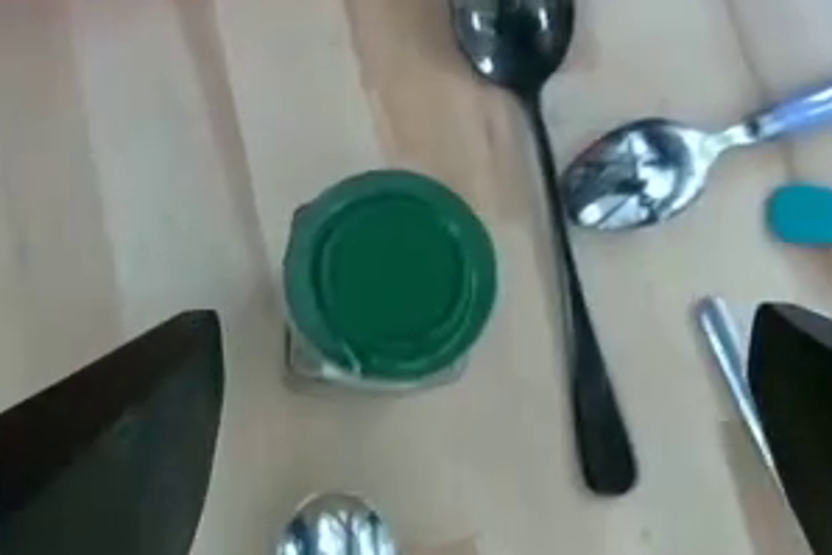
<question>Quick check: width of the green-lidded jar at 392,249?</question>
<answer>roughly 4.3 cm</answer>
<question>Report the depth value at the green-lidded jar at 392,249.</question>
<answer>roughly 18.6 cm</answer>
